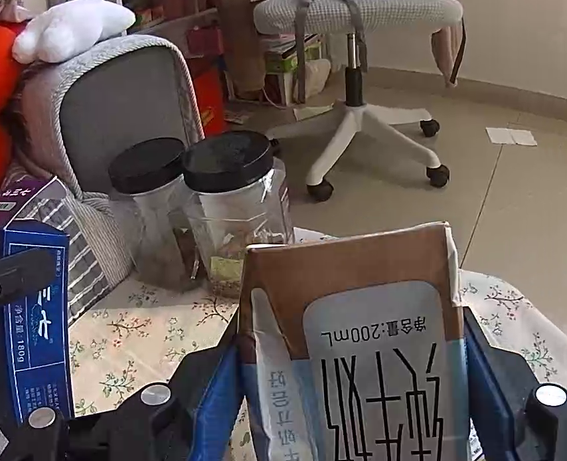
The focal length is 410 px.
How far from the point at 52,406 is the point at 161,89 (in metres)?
0.438

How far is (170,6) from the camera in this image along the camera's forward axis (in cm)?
126.3

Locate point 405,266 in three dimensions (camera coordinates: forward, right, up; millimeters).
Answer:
(94, 29, -9)

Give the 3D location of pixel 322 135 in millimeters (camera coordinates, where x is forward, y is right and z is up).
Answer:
(1199, 112, 282)

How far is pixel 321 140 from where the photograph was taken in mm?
1249

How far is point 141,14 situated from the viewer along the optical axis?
1157mm

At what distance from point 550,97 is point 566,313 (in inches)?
42.76

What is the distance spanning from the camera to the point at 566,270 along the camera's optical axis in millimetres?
730

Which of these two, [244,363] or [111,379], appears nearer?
[244,363]

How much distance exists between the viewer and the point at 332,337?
0.095m

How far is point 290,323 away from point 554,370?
0.366 meters

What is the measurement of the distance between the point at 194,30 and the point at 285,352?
5.117 ft

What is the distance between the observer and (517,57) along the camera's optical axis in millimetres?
1321

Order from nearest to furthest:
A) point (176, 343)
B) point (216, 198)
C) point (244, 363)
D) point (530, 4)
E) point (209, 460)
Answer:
point (209, 460)
point (244, 363)
point (216, 198)
point (176, 343)
point (530, 4)

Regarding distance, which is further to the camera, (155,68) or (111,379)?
(155,68)

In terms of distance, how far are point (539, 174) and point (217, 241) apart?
102.9 cm

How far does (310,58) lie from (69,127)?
1381 mm

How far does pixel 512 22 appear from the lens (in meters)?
1.252

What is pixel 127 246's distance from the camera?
0.503m

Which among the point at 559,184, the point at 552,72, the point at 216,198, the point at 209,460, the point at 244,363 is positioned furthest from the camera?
the point at 552,72

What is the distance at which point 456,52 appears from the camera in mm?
1039

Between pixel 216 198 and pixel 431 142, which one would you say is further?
pixel 431 142

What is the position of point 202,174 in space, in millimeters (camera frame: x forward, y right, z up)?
(371, -75, 51)
